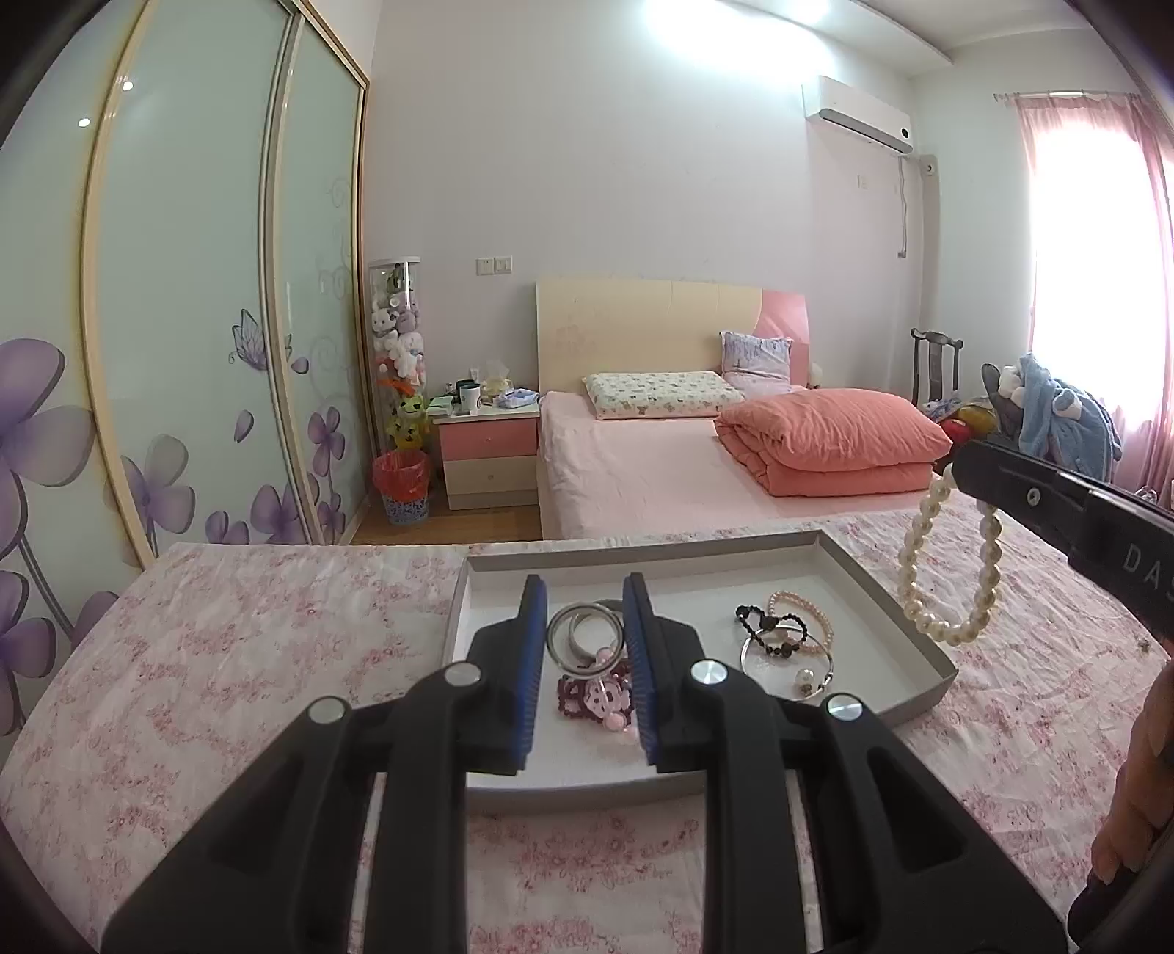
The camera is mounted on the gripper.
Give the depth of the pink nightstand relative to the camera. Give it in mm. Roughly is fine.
1943

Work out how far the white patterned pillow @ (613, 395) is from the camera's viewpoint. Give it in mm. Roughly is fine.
1804

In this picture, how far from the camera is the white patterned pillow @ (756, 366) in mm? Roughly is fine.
2086

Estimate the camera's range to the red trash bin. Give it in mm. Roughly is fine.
1809

